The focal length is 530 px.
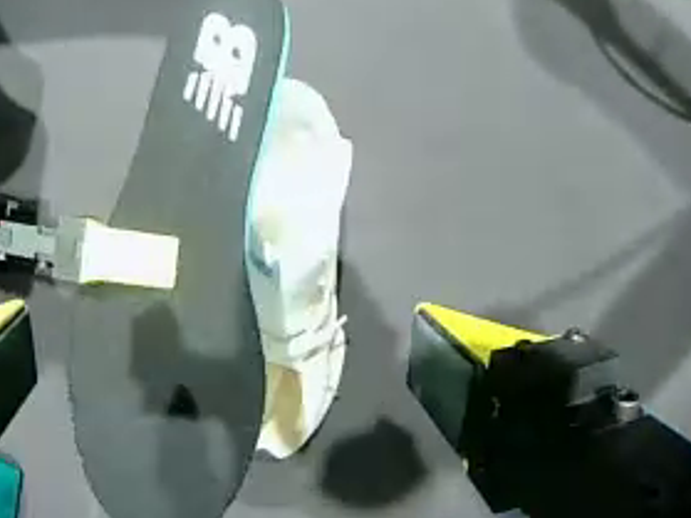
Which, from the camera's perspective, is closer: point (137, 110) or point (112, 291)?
point (112, 291)

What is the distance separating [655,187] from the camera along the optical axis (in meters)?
0.477

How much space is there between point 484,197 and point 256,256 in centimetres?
25.7

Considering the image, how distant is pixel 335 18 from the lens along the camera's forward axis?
501mm

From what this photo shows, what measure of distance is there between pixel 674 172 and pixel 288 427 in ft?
1.481

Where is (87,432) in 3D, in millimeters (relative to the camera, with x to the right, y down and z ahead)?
(-108, 84, 206)

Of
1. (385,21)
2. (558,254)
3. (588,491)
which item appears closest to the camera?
(588,491)

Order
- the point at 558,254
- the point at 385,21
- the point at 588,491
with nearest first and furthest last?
1. the point at 588,491
2. the point at 558,254
3. the point at 385,21

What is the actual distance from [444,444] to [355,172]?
0.257 metres

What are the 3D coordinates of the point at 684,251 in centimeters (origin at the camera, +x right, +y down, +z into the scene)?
(35.5, 1.8, 46.7)

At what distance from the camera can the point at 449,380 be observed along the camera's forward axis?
9.9 centimetres

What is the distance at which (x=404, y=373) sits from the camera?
1.451 feet

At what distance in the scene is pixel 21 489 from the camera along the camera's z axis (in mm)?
406

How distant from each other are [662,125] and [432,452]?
403mm

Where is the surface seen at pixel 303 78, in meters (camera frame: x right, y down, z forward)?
(-0.039, -0.175, 0.488)

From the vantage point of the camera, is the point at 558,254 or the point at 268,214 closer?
the point at 268,214

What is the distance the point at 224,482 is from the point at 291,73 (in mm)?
397

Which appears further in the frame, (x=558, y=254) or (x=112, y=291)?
(x=558, y=254)

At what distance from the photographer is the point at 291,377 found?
371mm

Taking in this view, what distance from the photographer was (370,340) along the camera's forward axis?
44.7 cm

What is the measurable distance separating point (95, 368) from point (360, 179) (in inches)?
12.33

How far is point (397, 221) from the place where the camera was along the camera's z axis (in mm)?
465

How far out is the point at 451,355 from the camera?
0.098 m
